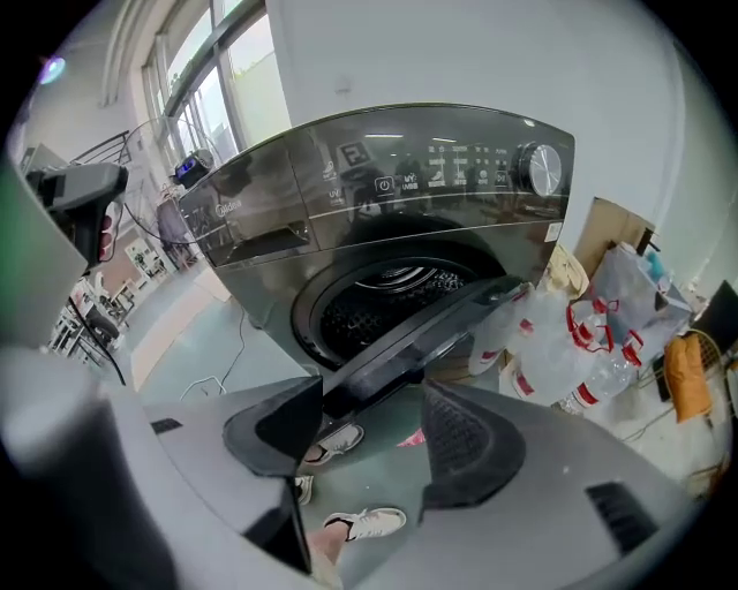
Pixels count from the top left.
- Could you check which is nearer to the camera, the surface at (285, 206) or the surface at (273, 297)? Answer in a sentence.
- Checking the surface at (285, 206) against the surface at (273, 297), the one with less depth is the surface at (285, 206).
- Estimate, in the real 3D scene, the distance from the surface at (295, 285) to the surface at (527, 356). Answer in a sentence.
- The estimated distance from the surface at (527, 356) to the surface at (295, 285) is 785 mm.
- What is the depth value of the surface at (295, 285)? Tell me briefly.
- The surface at (295, 285) is at a depth of 259 mm.
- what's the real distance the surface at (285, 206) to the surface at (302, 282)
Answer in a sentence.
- The real-world distance between the surface at (285, 206) and the surface at (302, 282) is approximately 116 mm.
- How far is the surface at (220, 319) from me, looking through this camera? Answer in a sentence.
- From the lens, the surface at (220, 319) is about 1258 mm away.
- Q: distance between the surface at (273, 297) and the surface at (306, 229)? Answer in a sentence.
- The segment joining the surface at (273, 297) and the surface at (306, 229) has a length of 149 mm.
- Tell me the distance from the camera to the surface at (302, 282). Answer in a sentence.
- The camera is separated from the surface at (302, 282) by 256 mm.
